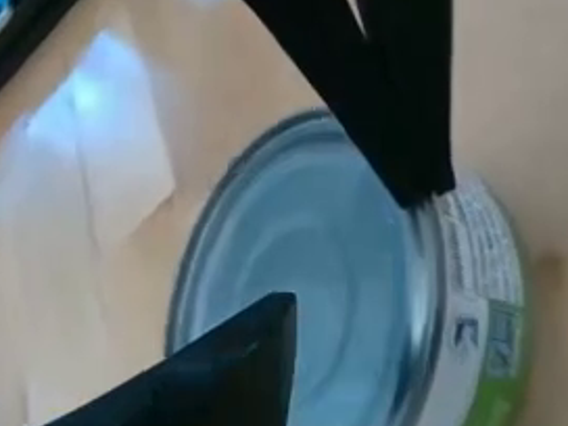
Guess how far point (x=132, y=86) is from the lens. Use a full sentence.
From the viewpoint of this photo, point (x=132, y=86) is 30.9 cm away.
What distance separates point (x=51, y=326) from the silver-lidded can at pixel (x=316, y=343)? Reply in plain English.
Straight-line distance, point (x=51, y=326) to the silver-lidded can at pixel (x=316, y=343): 17.6 cm.
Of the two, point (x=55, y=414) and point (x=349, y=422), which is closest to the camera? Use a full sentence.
Of point (x=55, y=414) and point (x=349, y=422), the one in front from the camera's view is point (x=349, y=422).
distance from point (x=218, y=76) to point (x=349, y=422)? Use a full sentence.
The estimated distance from point (x=349, y=422) to point (x=218, y=76) is 17.7 cm.
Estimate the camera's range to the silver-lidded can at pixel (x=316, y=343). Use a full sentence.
Along the camera's viewing axis, the silver-lidded can at pixel (x=316, y=343) is 12.9 cm out.
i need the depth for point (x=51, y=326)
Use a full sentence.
The camera's distance to point (x=51, y=326) comes out to 27.6 cm.
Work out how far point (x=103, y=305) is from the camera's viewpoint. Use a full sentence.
Point (x=103, y=305) appears at a camera distance of 25.8 cm.
